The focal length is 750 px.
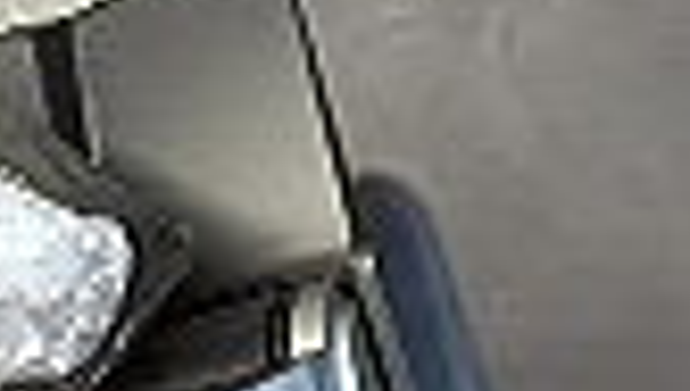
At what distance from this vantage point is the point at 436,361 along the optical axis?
380 mm

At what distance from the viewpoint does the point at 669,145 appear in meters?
0.38

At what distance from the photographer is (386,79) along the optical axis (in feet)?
1.40

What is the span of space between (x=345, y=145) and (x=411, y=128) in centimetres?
3.7

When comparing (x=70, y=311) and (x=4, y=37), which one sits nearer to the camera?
(x=70, y=311)

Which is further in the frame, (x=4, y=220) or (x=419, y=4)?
(x=419, y=4)

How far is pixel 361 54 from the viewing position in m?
0.43

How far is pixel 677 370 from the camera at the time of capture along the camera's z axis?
0.37m

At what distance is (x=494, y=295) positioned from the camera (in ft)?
1.29

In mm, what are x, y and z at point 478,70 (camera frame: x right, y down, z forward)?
(66, -64, 412)

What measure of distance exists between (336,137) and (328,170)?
0.099 ft

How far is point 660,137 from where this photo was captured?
0.39m

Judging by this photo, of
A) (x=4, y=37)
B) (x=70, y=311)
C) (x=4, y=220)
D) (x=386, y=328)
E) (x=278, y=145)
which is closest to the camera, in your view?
(x=4, y=220)

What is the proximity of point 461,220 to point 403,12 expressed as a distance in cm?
11.8

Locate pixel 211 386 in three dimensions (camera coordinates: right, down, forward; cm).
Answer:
(-5.7, 8.2, 31.4)

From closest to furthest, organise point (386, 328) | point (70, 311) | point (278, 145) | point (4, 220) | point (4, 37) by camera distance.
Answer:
point (4, 220) < point (70, 311) < point (386, 328) < point (278, 145) < point (4, 37)

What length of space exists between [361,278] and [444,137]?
91 millimetres

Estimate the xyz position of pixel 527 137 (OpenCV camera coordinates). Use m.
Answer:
(0.089, -0.028, 0.401)

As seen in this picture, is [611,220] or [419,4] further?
[419,4]

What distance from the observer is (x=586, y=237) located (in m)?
0.39

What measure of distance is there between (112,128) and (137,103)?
0.03 meters

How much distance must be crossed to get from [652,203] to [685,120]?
0.04 m

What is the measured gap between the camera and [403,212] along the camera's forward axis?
0.40 m
